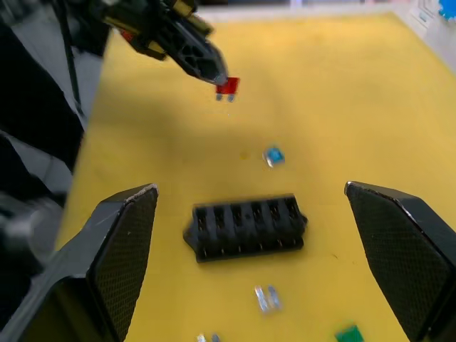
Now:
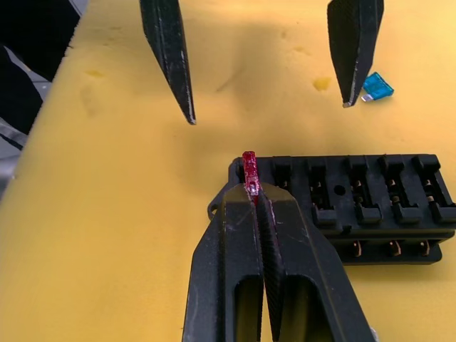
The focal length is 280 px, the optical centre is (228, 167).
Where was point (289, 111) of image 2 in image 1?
[225, 173]
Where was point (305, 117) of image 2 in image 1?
[234, 176]
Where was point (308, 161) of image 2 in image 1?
[231, 203]
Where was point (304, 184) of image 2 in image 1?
[230, 215]
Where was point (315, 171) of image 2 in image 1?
[235, 208]
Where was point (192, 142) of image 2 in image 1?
[169, 197]
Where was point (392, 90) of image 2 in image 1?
[283, 155]
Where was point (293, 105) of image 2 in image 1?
[227, 169]
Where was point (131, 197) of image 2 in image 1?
hidden
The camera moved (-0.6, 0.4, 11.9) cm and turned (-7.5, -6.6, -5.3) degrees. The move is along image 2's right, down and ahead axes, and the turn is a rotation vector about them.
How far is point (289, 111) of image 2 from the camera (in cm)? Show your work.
Match in image 1: (225, 173)
Lens distortion: small
Without the rotation = (225, 173) rotated by (7.5, 6.6, 5.3) degrees = (259, 137)
Parallax in x = 259 − 289 = -30 px
Pixels from centre = 259 − 228 = 31 px
Depth = (focal length × move right − pixels from centre × move ahead) / parallax = (280 × (-0.6) − 31 × 11.9) / (-30) = (-168 − 368.9) / (-30) = -536.9 / (-30) = 17.9 cm
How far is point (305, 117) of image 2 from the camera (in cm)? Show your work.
Match in image 1: (234, 176)
Lens distortion: small
Without the rotation = (234, 176) rotated by (7.5, 6.6, 5.3) degrees = (267, 141)
Parallax in x = 267 − 305 = -38 px
Pixels from centre = 267 − 228 = 39 px
Depth = (focal length × move right − pixels from centre × move ahead) / parallax = (280 × (-0.6) − 39 × 11.9) / (-38) = (-168 − 464.1) / (-38) = -632.1 / (-38) = 16.6 cm
